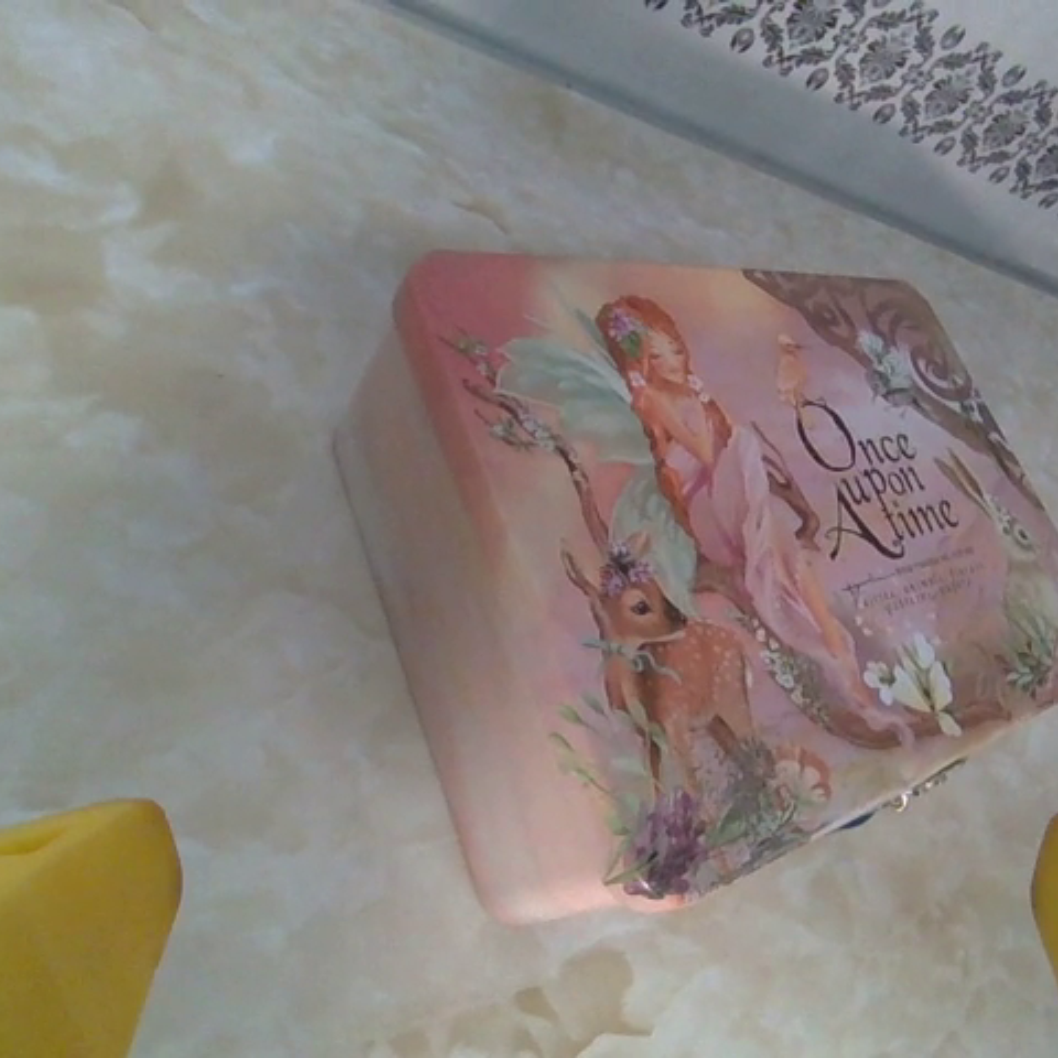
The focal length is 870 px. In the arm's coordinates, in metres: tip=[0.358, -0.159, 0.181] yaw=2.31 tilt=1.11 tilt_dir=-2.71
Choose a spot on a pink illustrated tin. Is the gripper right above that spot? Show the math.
Pink illustrated tin: at (724, 574)
Where the gripper would land: (251, 981)
Offset right in the picture ≈ 0.085 m
Offset up in the picture ≈ 0.098 m
Picture right, in the arm's axes = (cos(yaw), sin(yaw)) = (cos(2.31), sin(2.31)) = (-0.674, 0.739)
Picture up, in the arm's axes = (-sin(yaw), cos(yaw)) = (-0.739, -0.674)
Move = offset right × picture right + offset up × picture up = 0.085 × (-0.674, 0.739) + 0.098 × (-0.739, -0.674) = (-0.130, -0.003) m
Goal = tip + move = (0.358, -0.159) + (-0.130, -0.003) = (0.228, -0.162) m
Length of the move = √((-0.130)² + (-0.003)²) = 0.130 m
Lined up (within 0.02 m)? 0.130 ≥ 0.02, so no
